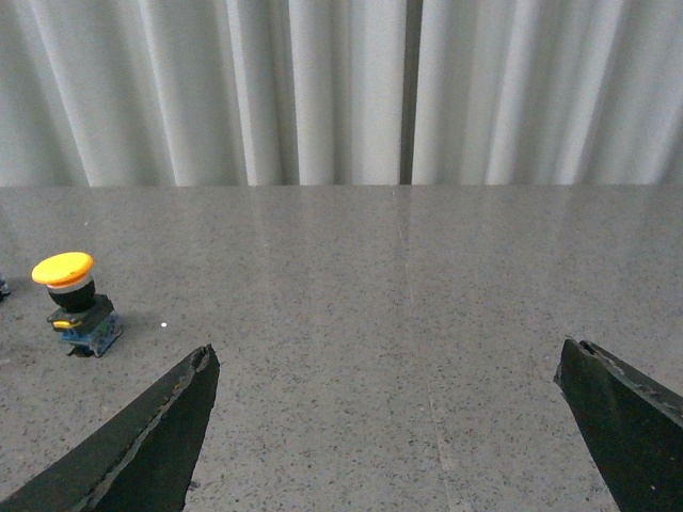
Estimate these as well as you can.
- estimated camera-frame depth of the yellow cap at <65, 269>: 301mm.
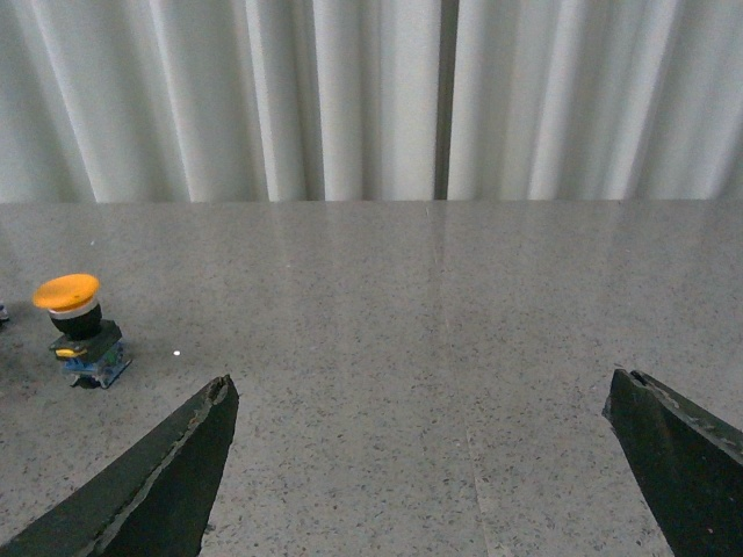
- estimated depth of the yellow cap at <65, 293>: 302mm.
